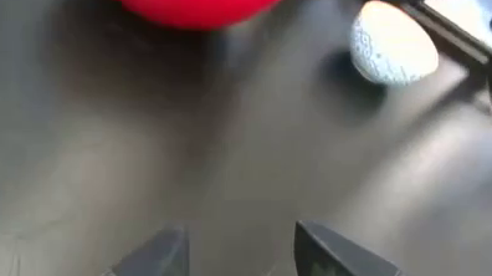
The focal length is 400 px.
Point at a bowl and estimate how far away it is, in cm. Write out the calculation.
Position in the image: (393, 47)
Edges: (357, 16), (419, 79)
Size in pixels = sqrt((419 - 357)^2 + (79 - 16)^2) = 88 px
Actual size: about 10.9 cm
Depth = focal length * actual size / size in pixels = 400 * 10.9 / 88 = 49.5 cm
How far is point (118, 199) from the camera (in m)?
0.311
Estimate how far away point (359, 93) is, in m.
0.526
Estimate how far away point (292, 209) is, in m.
0.381
